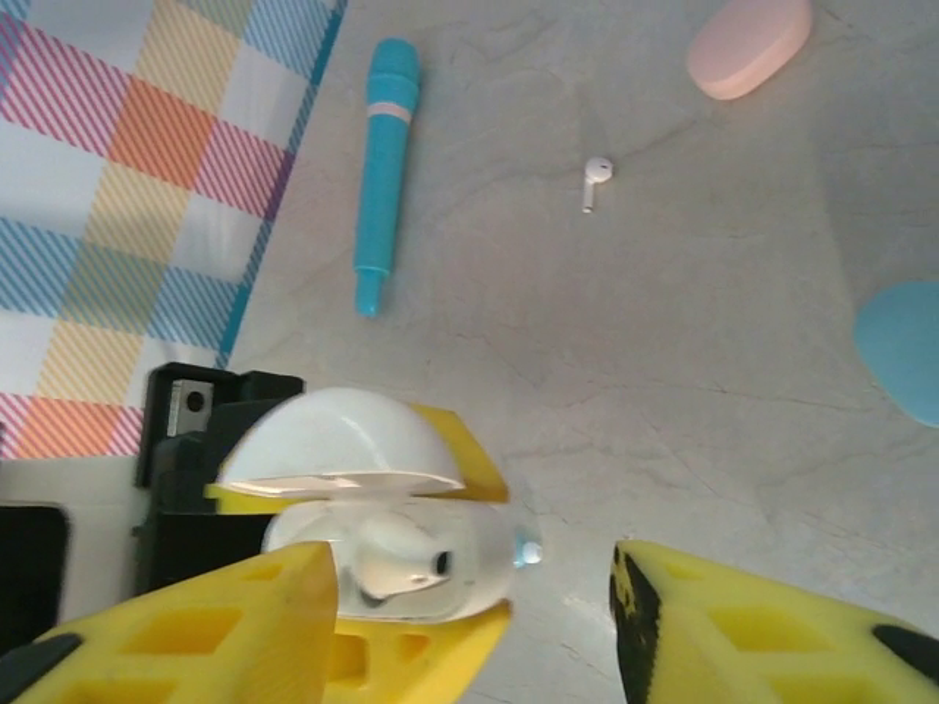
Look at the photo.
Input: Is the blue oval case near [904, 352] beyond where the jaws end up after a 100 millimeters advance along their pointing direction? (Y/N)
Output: Y
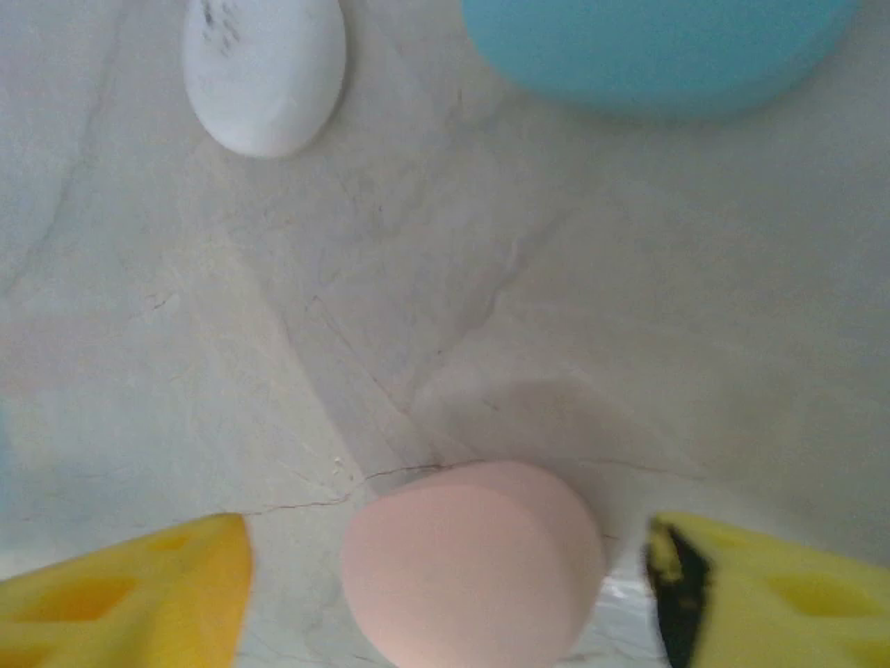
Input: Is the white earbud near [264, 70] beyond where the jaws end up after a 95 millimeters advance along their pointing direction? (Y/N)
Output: N
